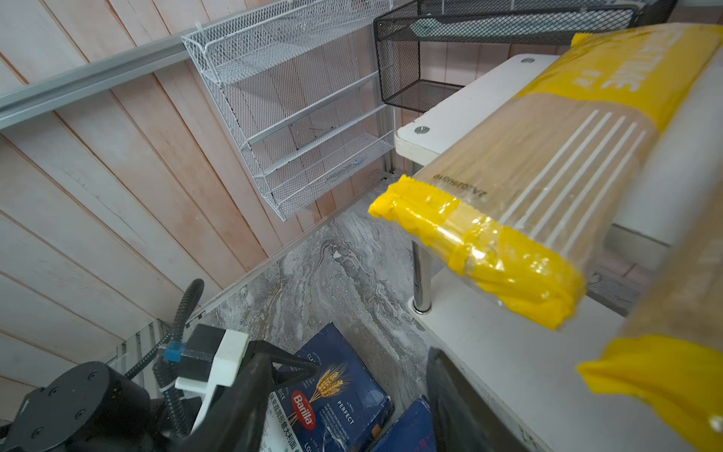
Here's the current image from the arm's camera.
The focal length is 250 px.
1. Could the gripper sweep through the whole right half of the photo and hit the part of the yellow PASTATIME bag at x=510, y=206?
yes
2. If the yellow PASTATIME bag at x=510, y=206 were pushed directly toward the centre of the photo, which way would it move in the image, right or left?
left
